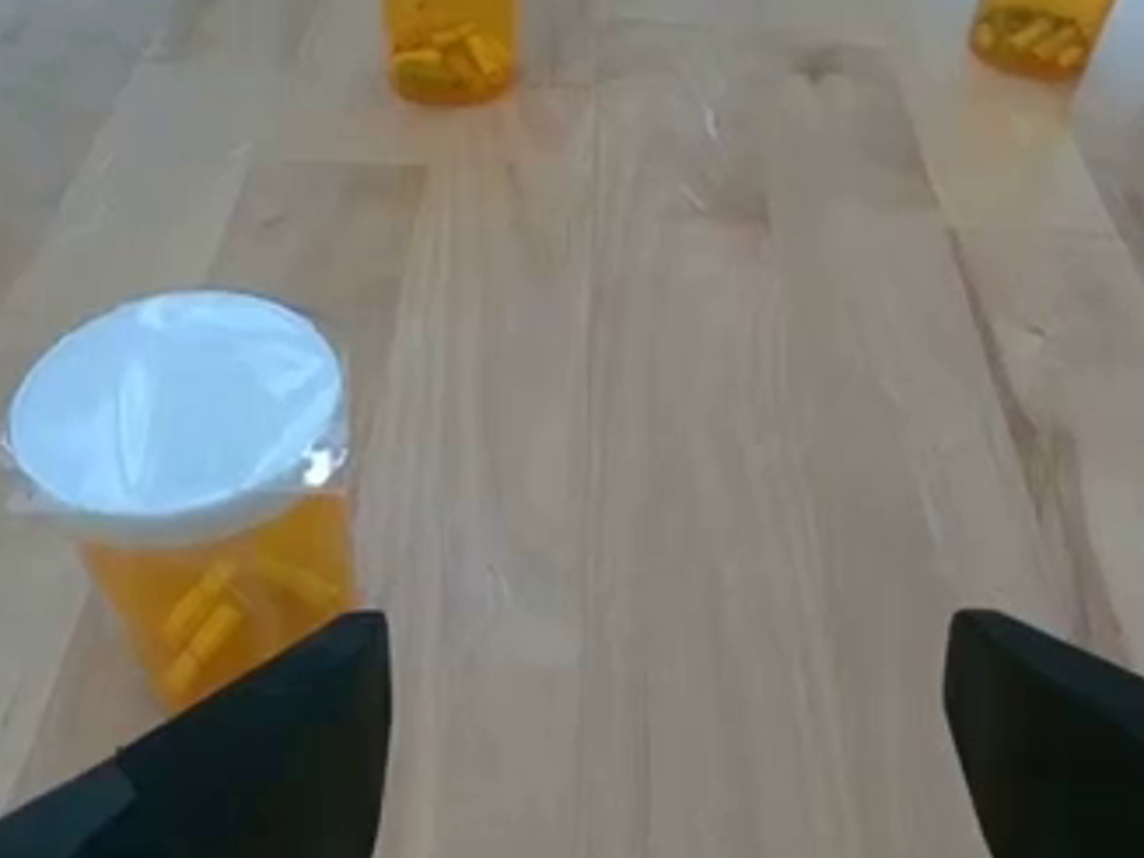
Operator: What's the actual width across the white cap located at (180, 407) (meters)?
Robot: 0.044 m.
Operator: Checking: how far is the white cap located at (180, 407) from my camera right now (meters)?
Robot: 0.156 m.
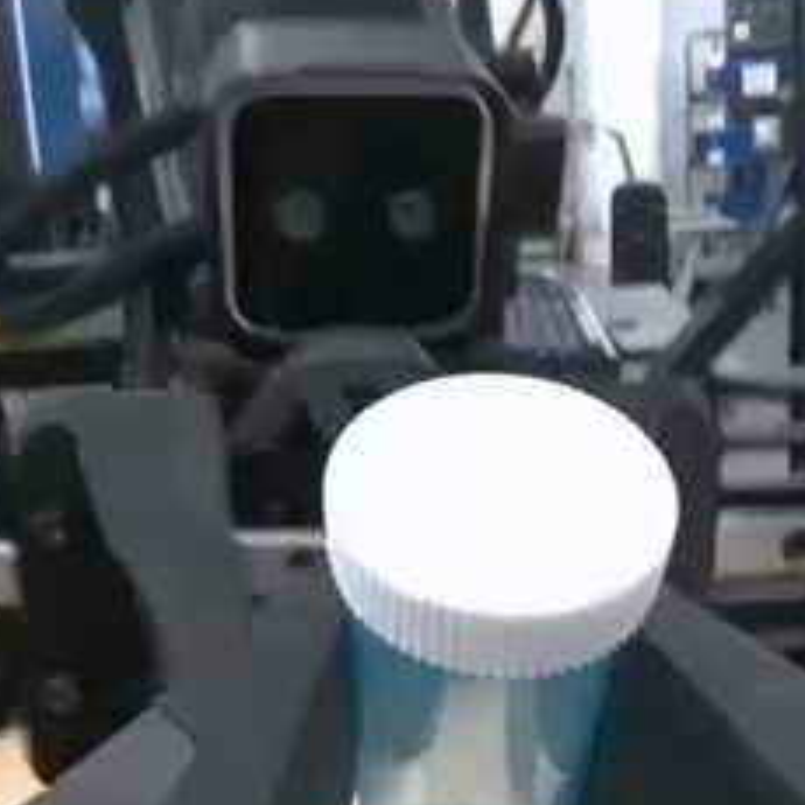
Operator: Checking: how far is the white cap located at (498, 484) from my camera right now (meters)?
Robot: 0.085 m.
